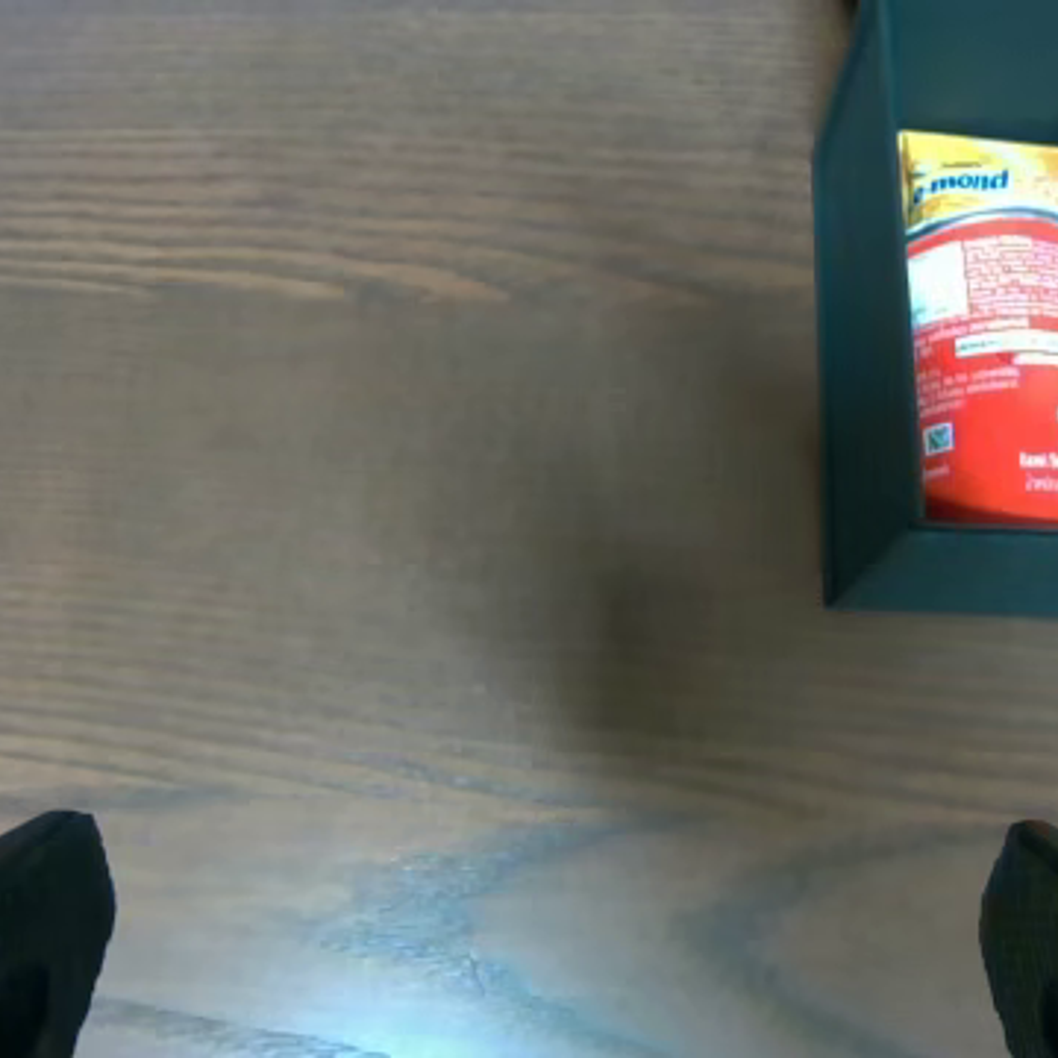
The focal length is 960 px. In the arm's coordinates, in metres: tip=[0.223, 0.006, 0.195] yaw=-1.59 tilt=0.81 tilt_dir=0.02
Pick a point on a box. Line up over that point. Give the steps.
Box: at (1006, 57)
Where the gripper would land: (563, 874)
Gap right in the image ≈ 0.149 m
Gap up in the image ≈ 0.256 m
Image right, in the arm's axes = (cos(yaw), sin(yaw)) = (cos(-1.59), sin(-1.59)) = (-0.019, -1.000)
Image up, in the arm's axes = (-sin(yaw), cos(yaw)) = (1.000, -0.019)
Move = gap right × image right + gap up × image up = 0.149 × (-0.019, -1.000) + 0.256 × (1.000, -0.019) = (0.253, -0.154) m
Target = tip + move = (0.223, 0.006) + (0.253, -0.154) = (0.476, -0.148) m
Distance to move = √(0.253² + (-0.154)²) = 0.296 m
Lined up already (within 0.02 m)? 0.296 ≥ 0.02, so no
